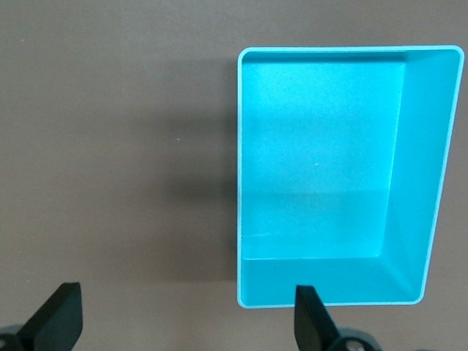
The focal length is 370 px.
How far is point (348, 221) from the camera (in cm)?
54.3
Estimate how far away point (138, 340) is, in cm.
59.9
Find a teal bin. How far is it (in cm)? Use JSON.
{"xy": [346, 127], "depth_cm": 50.2}
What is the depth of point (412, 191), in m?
0.473
